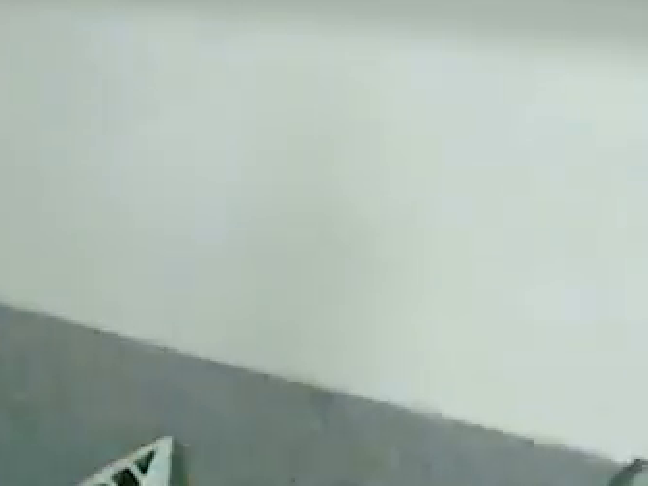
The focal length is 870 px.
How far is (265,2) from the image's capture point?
346 mm

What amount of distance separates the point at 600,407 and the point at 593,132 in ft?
0.455

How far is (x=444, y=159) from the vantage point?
1.195 feet

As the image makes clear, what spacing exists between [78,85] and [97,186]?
57 millimetres

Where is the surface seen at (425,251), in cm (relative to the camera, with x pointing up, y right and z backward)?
(-0.4, 4.5, -39.4)

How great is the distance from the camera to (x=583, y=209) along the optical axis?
0.357 meters

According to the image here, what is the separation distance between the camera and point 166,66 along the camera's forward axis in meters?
0.380

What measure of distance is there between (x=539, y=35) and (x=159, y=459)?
25.0cm

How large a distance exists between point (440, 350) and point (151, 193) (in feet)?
0.530

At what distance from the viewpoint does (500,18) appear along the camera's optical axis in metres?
0.322

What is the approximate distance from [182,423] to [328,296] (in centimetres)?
10.8

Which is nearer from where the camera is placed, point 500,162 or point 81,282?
point 500,162

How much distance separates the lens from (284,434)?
1.454ft

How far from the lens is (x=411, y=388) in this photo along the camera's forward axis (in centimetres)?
44.2

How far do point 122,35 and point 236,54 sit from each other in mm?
54

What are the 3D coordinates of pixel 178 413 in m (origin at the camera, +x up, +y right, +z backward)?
(-0.092, -0.078, -0.460)

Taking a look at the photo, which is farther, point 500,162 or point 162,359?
point 162,359

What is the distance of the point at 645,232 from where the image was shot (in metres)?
0.354

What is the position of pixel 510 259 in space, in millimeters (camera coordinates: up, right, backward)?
(-7, 80, -382)

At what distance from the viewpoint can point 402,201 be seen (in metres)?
0.383
